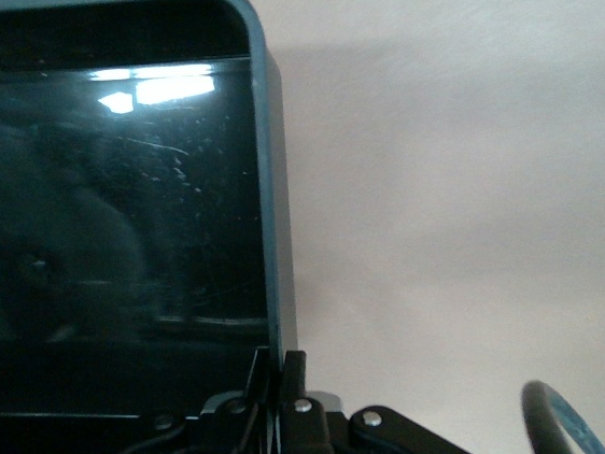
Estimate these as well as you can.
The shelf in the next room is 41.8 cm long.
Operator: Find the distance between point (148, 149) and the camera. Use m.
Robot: 0.239
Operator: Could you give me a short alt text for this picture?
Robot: A black gripper in front of a glossy dark object with a rounded corner, set against a pale, plain surface.
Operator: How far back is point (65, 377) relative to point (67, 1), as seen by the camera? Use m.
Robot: 0.174
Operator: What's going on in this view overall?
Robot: A glossy dark object with a rounded corner and a greyish rim fills the left side, reflecting bright patches of light. Black gripper fingers with metal screws reach in from the bottom edge. The rest is mostly a plain pale surface, with part of a curved, rounded rim showing in the lower right corner.
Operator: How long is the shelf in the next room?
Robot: 41.8 cm
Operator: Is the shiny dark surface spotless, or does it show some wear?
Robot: It shows wear, with visible scratches and specks across it.
